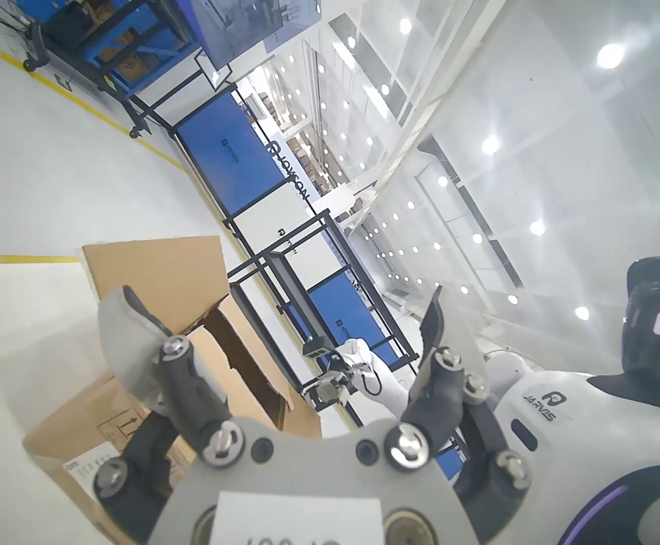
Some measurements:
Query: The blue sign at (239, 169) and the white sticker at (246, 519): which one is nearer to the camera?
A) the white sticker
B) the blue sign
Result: A
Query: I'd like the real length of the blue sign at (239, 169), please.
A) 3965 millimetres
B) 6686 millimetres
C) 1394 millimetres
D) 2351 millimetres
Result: C
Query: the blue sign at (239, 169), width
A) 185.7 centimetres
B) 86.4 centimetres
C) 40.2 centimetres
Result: B
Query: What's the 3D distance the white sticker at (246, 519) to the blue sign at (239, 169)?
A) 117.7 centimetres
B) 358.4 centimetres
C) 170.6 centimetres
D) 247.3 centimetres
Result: B
